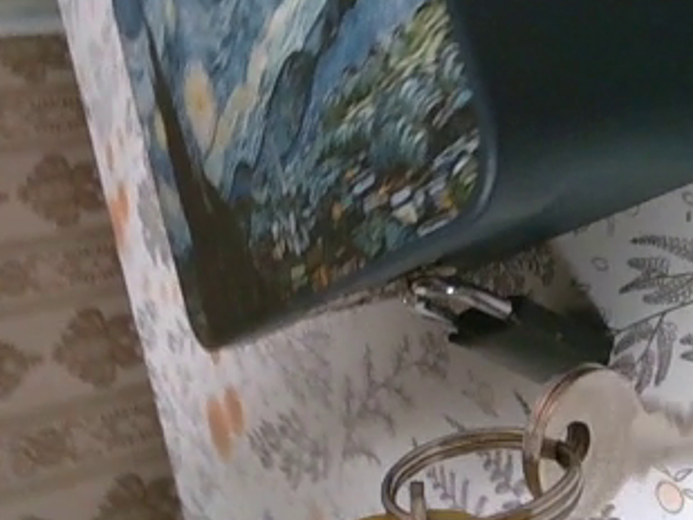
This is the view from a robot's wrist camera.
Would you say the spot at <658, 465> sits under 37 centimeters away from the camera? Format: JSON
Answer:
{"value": true}
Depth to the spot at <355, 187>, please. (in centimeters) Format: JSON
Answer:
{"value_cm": 16.1}
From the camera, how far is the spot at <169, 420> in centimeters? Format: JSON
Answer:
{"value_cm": 64.5}
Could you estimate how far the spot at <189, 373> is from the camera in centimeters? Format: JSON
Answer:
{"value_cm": 57.2}
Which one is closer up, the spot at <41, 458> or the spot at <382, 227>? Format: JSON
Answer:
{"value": "spot at <382, 227>"}
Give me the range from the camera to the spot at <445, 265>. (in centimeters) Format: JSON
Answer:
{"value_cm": 20.5}
